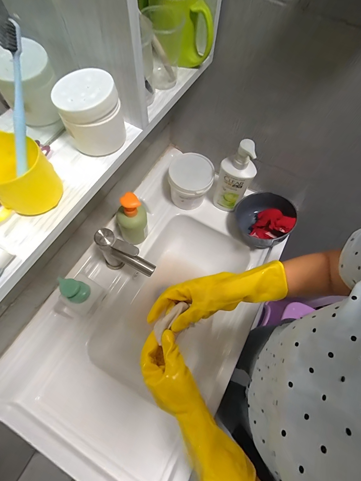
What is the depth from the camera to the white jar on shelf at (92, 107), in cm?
31.1
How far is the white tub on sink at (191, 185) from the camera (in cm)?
67.1
